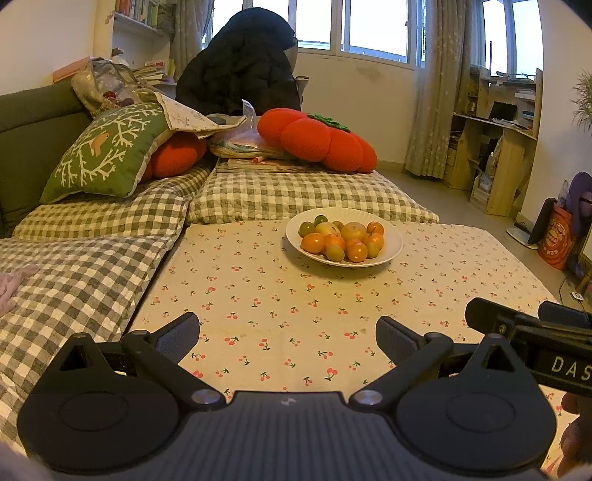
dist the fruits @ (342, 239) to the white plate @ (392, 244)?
Somewhere around 9.6 cm.
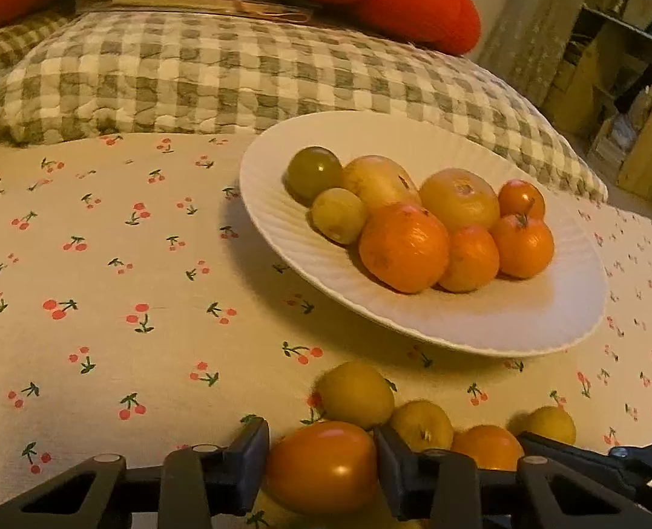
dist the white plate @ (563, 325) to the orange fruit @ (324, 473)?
Somewhere around 13.7 cm.
